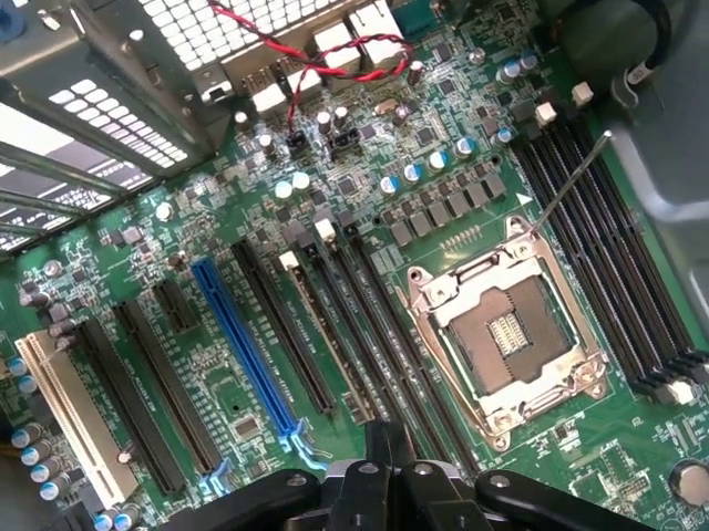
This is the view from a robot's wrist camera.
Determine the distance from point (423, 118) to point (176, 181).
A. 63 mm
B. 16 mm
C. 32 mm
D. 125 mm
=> D
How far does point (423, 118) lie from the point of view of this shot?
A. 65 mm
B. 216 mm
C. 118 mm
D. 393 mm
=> B
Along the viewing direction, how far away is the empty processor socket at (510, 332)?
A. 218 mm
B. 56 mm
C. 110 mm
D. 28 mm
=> A
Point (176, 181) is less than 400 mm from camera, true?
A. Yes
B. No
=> A
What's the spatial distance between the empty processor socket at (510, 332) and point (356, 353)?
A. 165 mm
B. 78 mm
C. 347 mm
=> B
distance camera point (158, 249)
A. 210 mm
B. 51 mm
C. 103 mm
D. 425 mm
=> A
